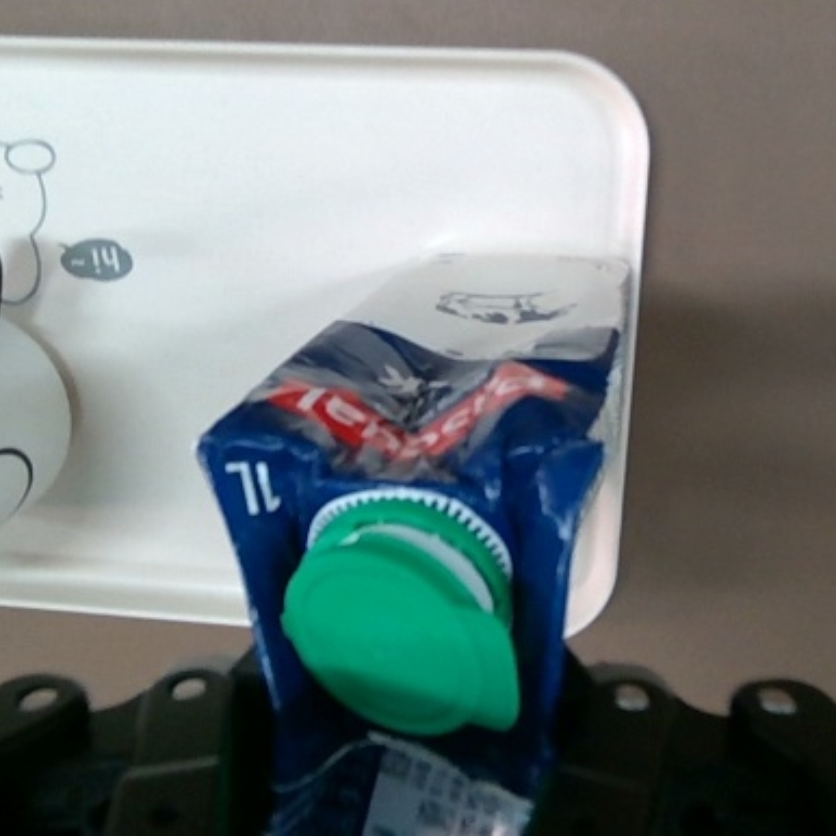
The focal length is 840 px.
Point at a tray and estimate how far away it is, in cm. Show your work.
Position in the image: (187, 202)
Edge pixels: (209, 620), (225, 44)
Apparent size = √((225 − 209)² + (620 − 44)²) = 576 px
Physical size ≈ 22.3 cm
Depth = focal length × physical size ÷ apparent size = 840 × 22.3 ÷ 576 = 32.5 cm
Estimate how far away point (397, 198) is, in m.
0.304
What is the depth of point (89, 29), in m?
0.304
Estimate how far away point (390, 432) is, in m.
0.116
